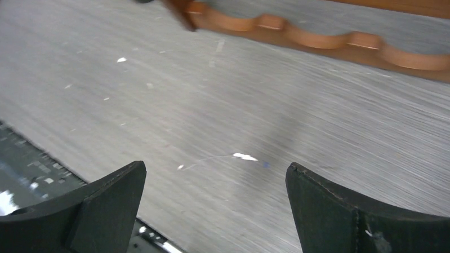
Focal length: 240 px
How far ahead of the fingertips is the scalloped rail at (361, 48), measured along the gripper's pointing direction in centimetres? Roughly is fine. Answer: 14 cm.
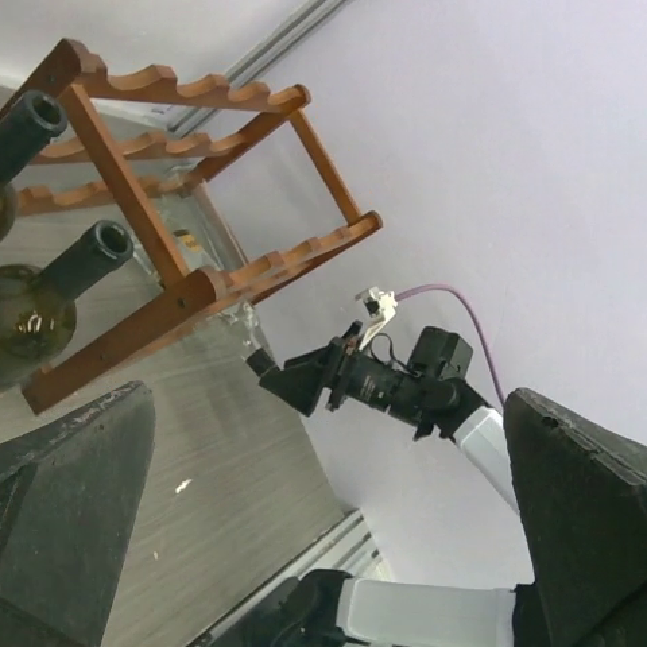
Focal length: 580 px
How far ahead of the fingertips is the wine rack at (204, 289), measured along the gripper's pointing direction in centimetres? Roughly is fine. Answer: 23 cm.
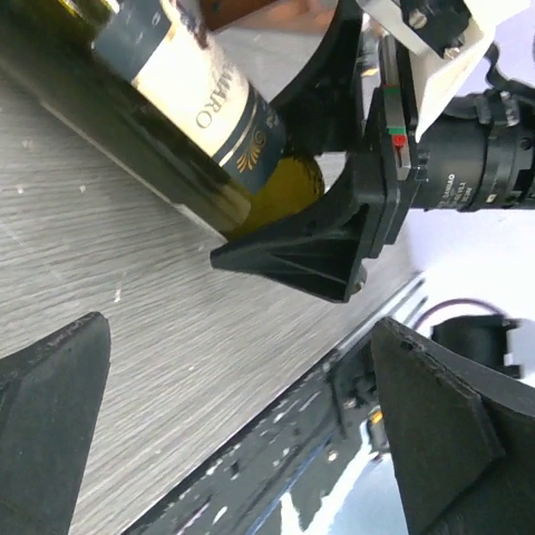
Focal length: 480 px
How far ahead of the fingertips is the bottle at (120, 64), measured along the gripper's pointing direction in centimetres? Roughly is fine. Answer: 9 cm.
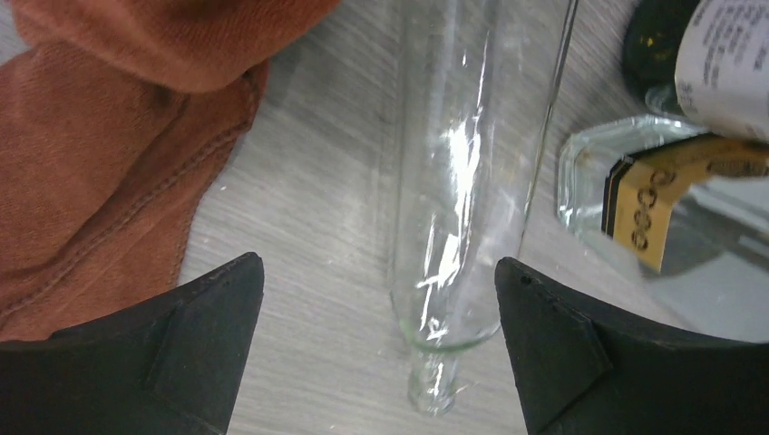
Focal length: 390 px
How far ahead of the fingertips is the wine bottle at (695, 49), measured along the gripper's pointing direction in centimetres? Roughly is fine. Answer: 7 cm.
